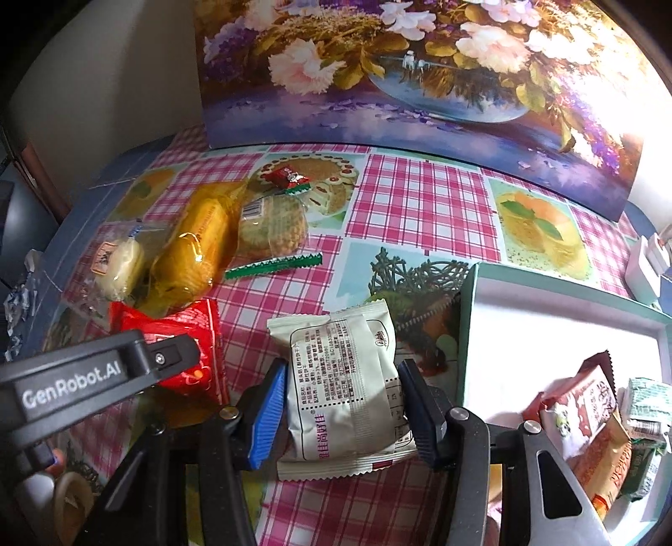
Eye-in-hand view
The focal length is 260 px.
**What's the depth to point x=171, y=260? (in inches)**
Point x=171, y=260 is at a depth of 5.7 inches.

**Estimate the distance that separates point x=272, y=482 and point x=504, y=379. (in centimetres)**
The straight-line distance between point x=272, y=482 and point x=504, y=379 is 15.0 centimetres.

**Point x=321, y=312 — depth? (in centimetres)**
The depth of point x=321, y=312 is 16.3 centimetres.

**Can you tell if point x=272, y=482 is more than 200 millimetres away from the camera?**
no

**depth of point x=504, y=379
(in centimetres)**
Point x=504, y=379 appears at a camera distance of 13.0 centimetres.

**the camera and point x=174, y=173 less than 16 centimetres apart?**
no

